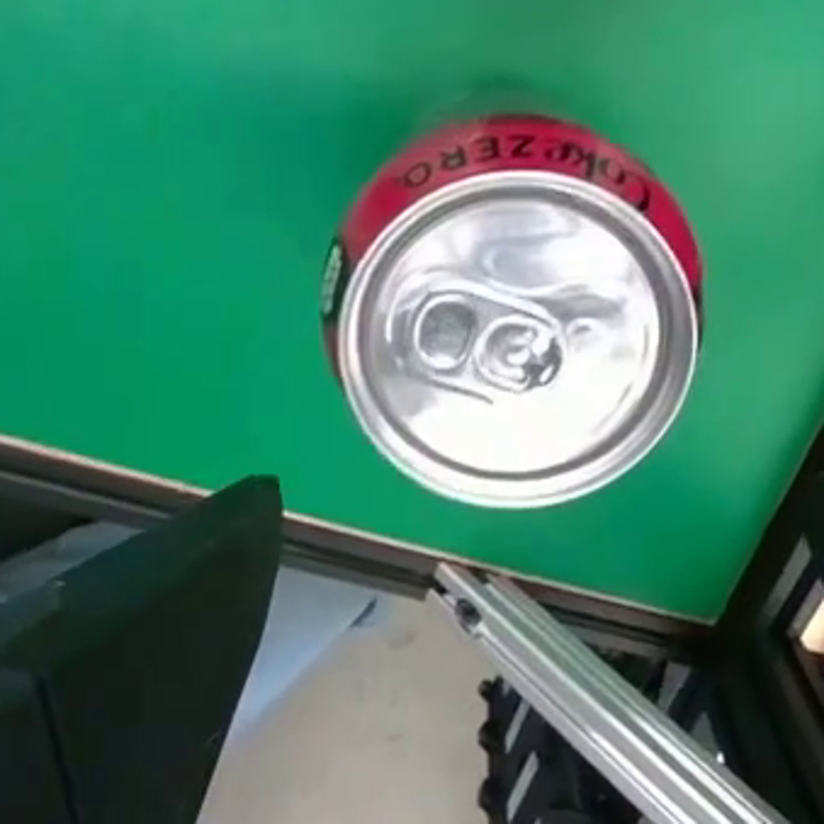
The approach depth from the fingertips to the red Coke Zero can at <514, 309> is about 0.021 m.
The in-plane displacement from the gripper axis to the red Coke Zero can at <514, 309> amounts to 0.006 m to the left and 0.023 m up.
